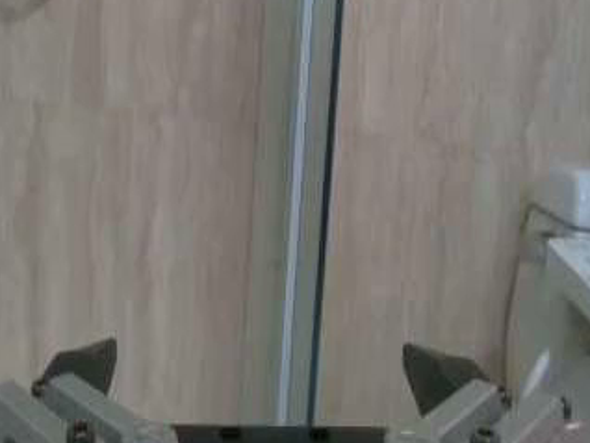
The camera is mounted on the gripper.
Q1. Looking at this photo, what's the depth of the spot at pixel (x=130, y=256)? Round it.
A1. 1.02 m.

Q2. Find the depth of the spot at pixel (x=353, y=73). Round it.
A2. 1.02 m.

Q3. depth of the spot at pixel (x=112, y=186)
Round it.
A3. 1.00 m.

Q4. If I'm looking through this camera, how far away is the spot at pixel (x=247, y=117)? Round it.
A4. 1.00 m.

Q5. how much further is the spot at pixel (x=240, y=191) than the spot at pixel (x=277, y=367) from the cam
Round it.
A5. 0.37 m.

Q6. Checking: how far is the spot at pixel (x=418, y=182) from my camera right now? Round it.
A6. 1.06 m.

